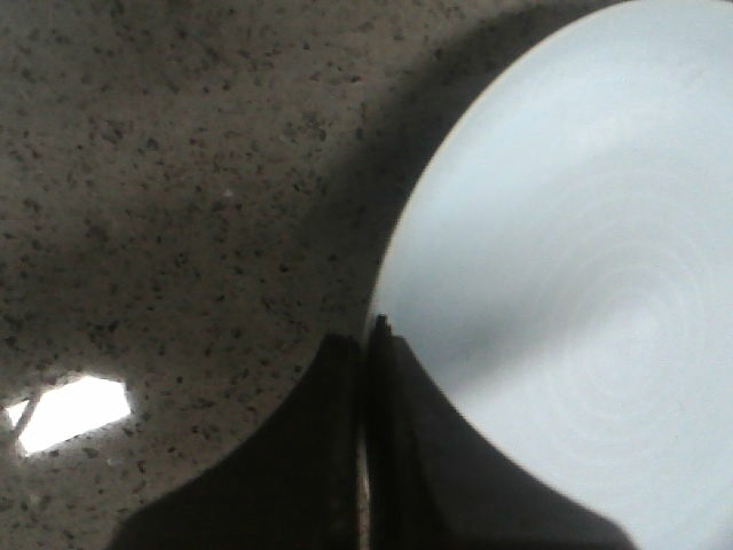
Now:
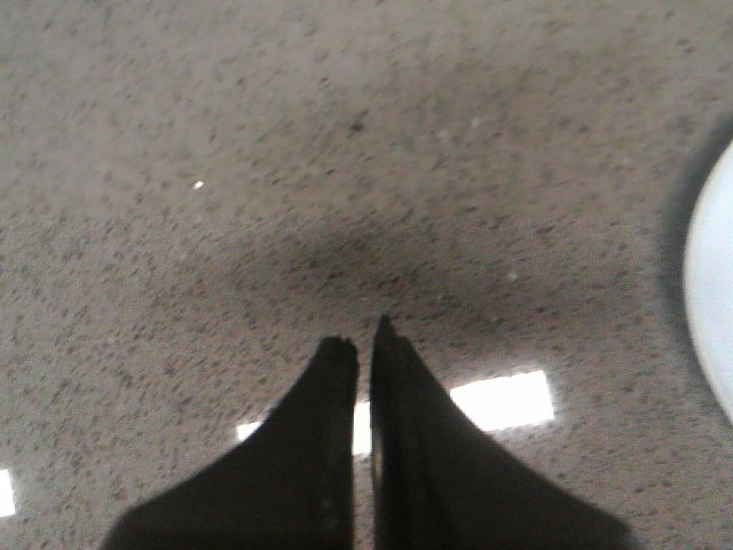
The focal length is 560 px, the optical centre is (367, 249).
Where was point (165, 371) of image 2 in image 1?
out of view
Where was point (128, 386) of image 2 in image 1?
out of view
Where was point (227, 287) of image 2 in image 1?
out of view
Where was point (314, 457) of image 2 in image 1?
on the gripper
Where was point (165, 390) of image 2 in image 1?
out of view
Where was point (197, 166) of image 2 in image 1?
out of view
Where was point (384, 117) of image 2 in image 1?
out of view
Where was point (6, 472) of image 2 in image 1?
out of view
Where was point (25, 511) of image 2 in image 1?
out of view
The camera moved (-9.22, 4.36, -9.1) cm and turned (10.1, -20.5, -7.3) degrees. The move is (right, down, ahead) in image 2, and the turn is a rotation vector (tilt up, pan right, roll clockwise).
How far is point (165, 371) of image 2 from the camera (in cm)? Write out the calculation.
In image 1: out of view, so can't triangulate
Depth: about 24.9 cm
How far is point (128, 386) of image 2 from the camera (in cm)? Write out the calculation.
In image 1: out of view, so can't triangulate
Depth: about 25.0 cm
